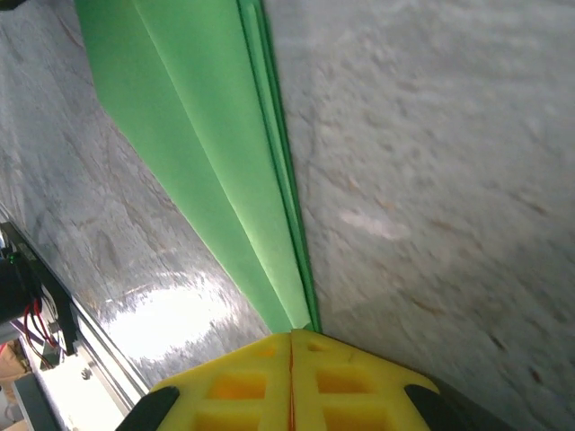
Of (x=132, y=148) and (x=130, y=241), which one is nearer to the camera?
(x=132, y=148)

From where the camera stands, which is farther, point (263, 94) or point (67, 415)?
point (67, 415)

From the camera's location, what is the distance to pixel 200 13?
8.5 cm

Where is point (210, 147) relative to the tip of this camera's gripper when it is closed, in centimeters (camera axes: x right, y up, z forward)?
(-2.3, 5.4, 0.5)

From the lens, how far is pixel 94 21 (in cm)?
12.7

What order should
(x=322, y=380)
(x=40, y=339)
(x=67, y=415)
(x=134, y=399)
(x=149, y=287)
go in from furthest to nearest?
(x=67, y=415), (x=40, y=339), (x=134, y=399), (x=149, y=287), (x=322, y=380)

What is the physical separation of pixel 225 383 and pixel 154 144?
0.084 meters

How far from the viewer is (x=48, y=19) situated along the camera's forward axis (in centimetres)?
16.0

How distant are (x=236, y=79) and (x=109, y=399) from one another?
304 mm

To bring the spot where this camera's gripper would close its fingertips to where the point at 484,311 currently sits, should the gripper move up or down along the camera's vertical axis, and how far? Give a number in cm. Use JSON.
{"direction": "up", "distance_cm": 1.9}

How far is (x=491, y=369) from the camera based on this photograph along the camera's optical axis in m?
0.060

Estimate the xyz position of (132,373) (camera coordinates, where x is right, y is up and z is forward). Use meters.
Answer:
(-0.098, -0.099, 0.218)

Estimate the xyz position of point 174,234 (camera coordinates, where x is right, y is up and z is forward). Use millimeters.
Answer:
(-42, -7, 129)

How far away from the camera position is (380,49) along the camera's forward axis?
0.194ft

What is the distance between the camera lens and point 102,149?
0.508 ft

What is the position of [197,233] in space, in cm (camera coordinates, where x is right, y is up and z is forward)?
(-3.1, -0.6, 11.7)

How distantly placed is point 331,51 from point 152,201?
0.095 m

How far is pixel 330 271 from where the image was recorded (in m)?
0.081

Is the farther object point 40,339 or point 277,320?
point 40,339

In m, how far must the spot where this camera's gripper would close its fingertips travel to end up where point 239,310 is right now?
0.026

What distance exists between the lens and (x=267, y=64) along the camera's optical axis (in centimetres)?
7.6

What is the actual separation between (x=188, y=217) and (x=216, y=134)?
36 mm

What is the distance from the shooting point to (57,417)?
0.599 m

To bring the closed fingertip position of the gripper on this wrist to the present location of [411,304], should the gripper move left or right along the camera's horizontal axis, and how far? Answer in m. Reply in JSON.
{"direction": "right", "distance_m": 0.023}

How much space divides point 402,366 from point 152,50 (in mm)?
109

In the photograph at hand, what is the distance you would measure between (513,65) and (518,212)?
0.82 inches

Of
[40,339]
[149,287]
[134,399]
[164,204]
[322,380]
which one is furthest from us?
[40,339]
